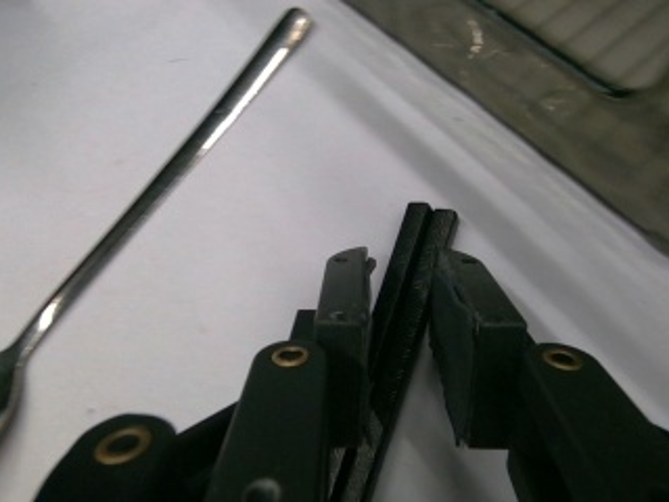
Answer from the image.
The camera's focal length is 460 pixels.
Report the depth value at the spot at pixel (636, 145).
3.8 inches

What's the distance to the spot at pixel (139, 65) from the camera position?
6.3 inches

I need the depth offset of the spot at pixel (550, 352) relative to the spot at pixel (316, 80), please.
-3.2 inches

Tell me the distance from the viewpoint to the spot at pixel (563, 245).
4.5 inches

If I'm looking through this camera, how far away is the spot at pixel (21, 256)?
5.3 inches

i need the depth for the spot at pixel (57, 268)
5.1 inches

